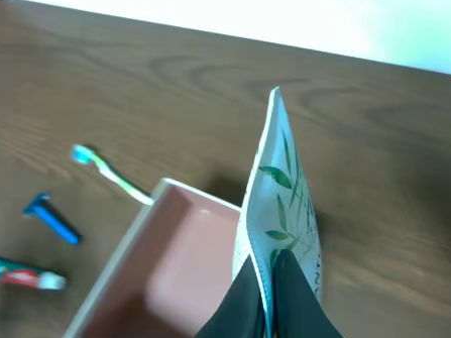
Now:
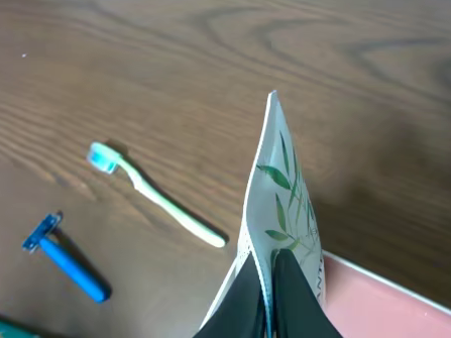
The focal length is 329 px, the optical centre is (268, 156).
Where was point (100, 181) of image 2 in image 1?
[79, 169]
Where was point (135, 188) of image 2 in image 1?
[101, 172]
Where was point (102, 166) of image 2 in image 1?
[80, 160]
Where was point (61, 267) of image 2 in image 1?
[49, 224]
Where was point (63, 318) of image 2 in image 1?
[48, 257]
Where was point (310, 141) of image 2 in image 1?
[218, 142]
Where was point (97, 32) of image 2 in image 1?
[81, 70]
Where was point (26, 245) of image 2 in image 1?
[24, 212]
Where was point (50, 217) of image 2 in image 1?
[42, 194]
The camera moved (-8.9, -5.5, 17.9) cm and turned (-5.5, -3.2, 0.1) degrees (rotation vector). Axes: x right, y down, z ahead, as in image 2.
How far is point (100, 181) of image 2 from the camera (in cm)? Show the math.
Match in image 1: (79, 169)
Lens distortion: small
Without the rotation = (79, 169) rotated by (5.5, 3.2, -0.1) degrees = (103, 138)
Disparity in y = 138 - 181 = -43 px
Pixels from centre = 138 - 156 = -18 px
Depth = (focal length × move down - pixels from centre × move ahead) / disparity = (329 × (-5.5) - (-18) × 17.9) / (-43) = (-1809.5 - (-322.2)) / (-43) = -1487.3 / (-43) = 34.6 cm
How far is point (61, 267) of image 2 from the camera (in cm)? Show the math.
Match in image 1: (49, 224)
Lens distortion: small
Without the rotation = (49, 224) rotated by (5.5, 3.2, -0.1) degrees = (78, 190)
Disparity in y = 190 - 267 = -77 px
Pixels from centre = 190 - 156 = 34 px
Depth = (focal length × move down - pixels from centre × move ahead) / disparity = (329 × (-5.5) - 34 × 17.9) / (-77) = (-1809.5 - 608.6) / (-77) = -2418.1 / (-77) = 31.4 cm
